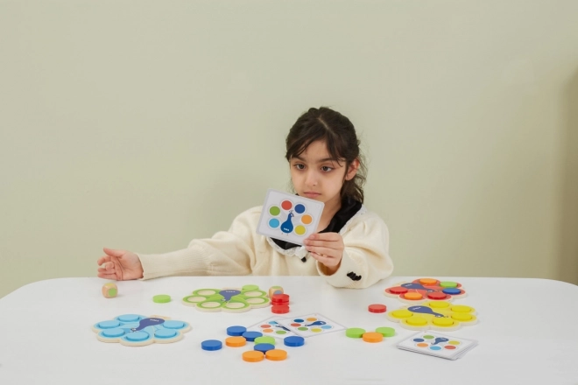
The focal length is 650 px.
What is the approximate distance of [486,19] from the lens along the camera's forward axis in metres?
2.14

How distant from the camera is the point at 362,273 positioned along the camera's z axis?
149cm

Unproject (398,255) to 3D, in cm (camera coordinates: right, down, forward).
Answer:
(38, 22, 225)

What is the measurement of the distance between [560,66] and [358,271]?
3.83 ft

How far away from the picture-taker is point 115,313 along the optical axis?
1.29 meters

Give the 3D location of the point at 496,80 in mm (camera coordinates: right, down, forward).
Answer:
(690, -372, 2164)

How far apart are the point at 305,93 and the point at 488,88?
611 millimetres

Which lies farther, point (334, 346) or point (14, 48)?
point (14, 48)

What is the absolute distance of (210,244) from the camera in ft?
5.85

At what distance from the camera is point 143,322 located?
1.21m

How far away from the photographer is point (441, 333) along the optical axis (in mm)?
1162

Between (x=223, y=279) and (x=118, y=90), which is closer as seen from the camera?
(x=223, y=279)

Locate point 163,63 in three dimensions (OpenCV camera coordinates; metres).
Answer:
(-0.42, -0.43, 2.15)

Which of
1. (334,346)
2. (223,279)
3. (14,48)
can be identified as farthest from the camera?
(14,48)

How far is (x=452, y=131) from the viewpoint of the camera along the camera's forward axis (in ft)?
7.14

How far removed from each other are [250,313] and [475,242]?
1.19 meters

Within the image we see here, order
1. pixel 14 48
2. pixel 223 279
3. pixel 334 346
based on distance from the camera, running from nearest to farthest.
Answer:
pixel 334 346
pixel 223 279
pixel 14 48

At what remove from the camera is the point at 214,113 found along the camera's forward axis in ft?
7.13

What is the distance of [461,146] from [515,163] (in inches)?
7.6

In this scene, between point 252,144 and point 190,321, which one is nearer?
point 190,321

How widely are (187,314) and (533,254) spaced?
142 centimetres

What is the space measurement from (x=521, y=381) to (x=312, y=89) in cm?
140

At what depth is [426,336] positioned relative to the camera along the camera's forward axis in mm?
1137
